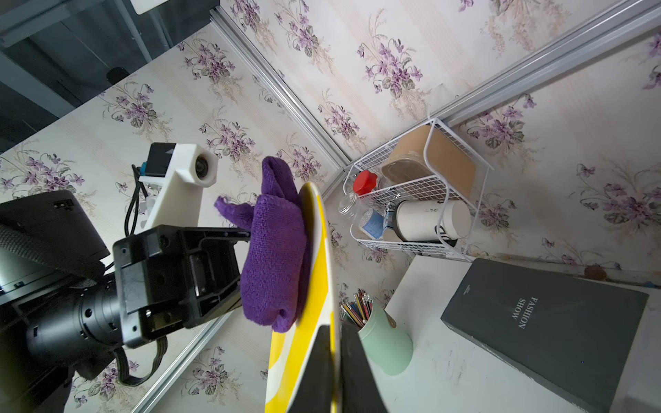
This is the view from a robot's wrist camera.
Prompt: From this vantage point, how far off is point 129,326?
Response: 5.3 in.

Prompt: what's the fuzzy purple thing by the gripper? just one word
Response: cloth

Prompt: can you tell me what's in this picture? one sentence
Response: a black robot gripper is at a purple cloth beside something yellow and white, with a green cup of pencils, a white wire basket and a dark box or book reading "fashion show" near a floral-papered wall.

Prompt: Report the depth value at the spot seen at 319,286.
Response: 4.5 in.

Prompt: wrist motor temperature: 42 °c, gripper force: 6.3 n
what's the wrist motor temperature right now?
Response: the wrist motor is at 42 °c.

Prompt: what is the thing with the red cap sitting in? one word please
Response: basket

